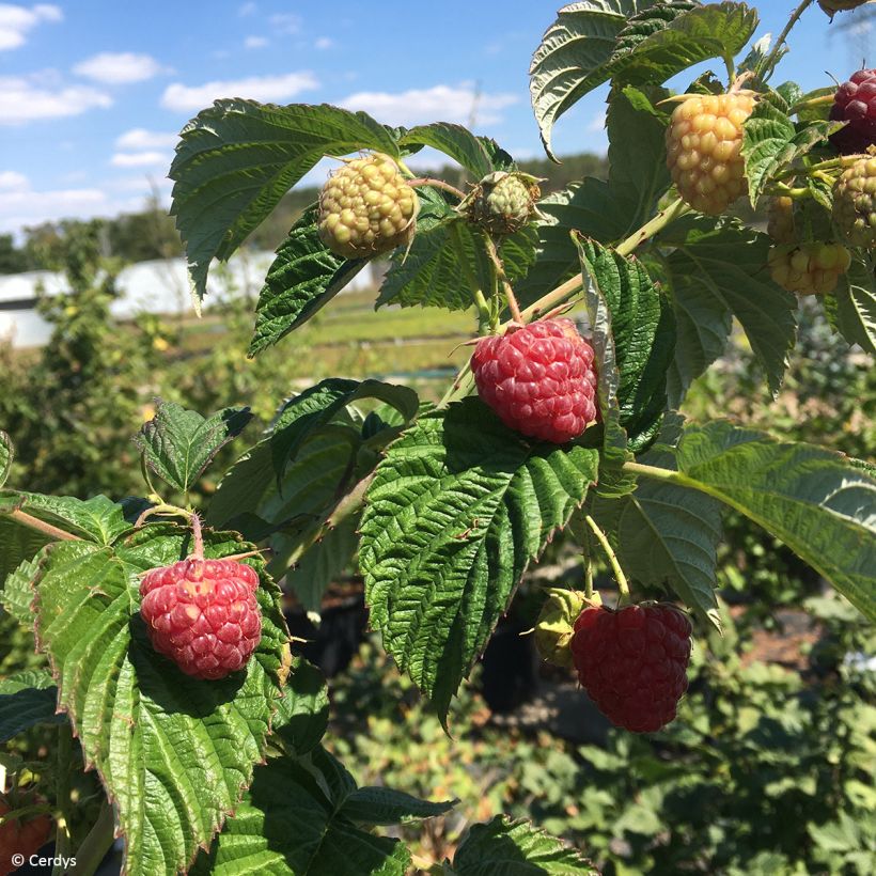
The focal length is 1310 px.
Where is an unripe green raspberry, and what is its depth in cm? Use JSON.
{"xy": [708, 150], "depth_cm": 21.6}
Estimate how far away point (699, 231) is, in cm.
25.2
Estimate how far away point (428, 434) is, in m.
0.214
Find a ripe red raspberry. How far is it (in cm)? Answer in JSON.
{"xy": [632, 662], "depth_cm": 24.7}
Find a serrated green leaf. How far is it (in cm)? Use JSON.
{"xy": [458, 536], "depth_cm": 20.4}
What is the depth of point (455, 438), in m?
0.213
